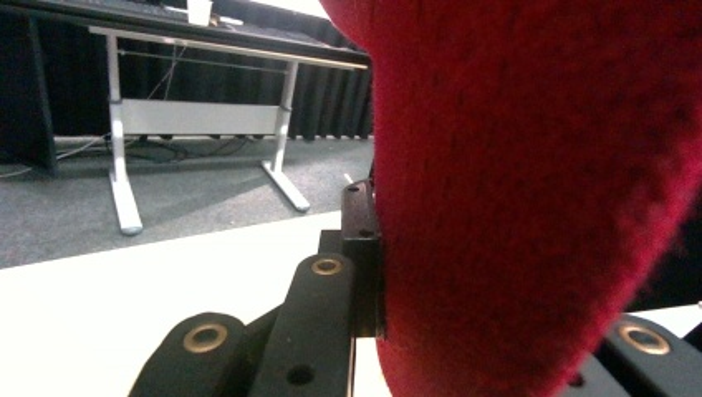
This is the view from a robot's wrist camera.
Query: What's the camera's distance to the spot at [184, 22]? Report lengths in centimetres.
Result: 102.7 cm
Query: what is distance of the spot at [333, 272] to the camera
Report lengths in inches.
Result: 2.8 in
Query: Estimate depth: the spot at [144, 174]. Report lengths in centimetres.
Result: 169.8 cm
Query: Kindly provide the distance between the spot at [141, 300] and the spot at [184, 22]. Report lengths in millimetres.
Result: 922 mm
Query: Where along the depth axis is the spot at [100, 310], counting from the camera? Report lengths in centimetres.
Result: 37.0 cm
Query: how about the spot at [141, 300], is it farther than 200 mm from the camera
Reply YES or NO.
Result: YES
